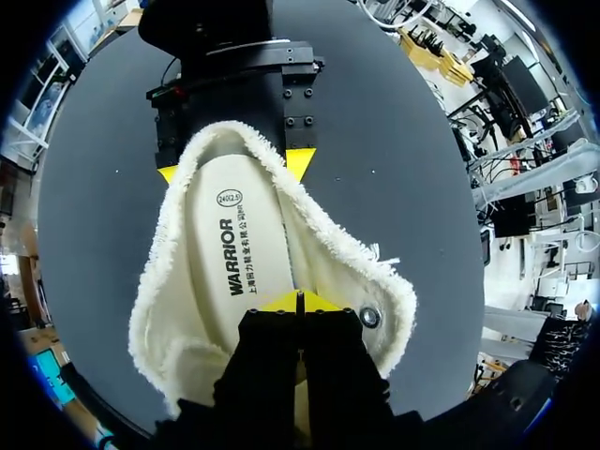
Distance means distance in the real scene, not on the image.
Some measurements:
> need distance point [229, 243] to point [272, 61]
~0.123 m
> So is point [435, 342] further from the camera than 0.1 m, would you say? Yes or no?
Yes
> Find the distance between point [356, 261] and the camera.
~0.085 m
> Is point [239, 206] set back farther from the camera than point [307, 220]? Yes or no?
Yes
> What distance separates point [272, 61] from the camera?
~0.096 m
> what depth is point [263, 60] at
~0.096 m
